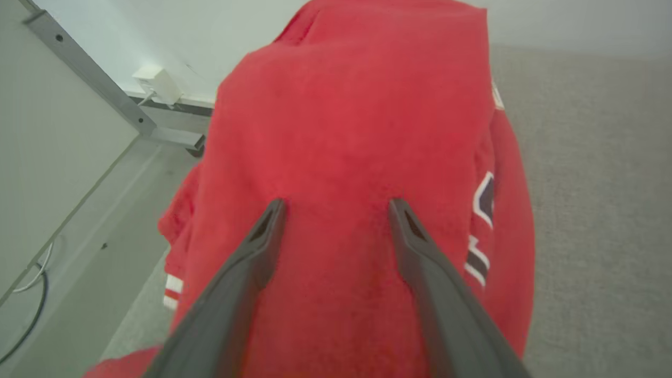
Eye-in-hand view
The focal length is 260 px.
Relative to the camera, is point column 598, row 359 nearer than point column 197, row 87? Answer: yes
Order point column 553, row 167 and point column 123, row 214 by distance to the camera: which is closest? Answer: point column 553, row 167
Report the depth value at point column 553, row 103. I need it in centimetres. Answer: 18.1
How much distance lies between point column 598, row 359 and point column 553, row 167, point to point (centimetres)? Answer: 10.1
Give me the depth of point column 150, row 333. I need it in centimetres. Answer: 14.5
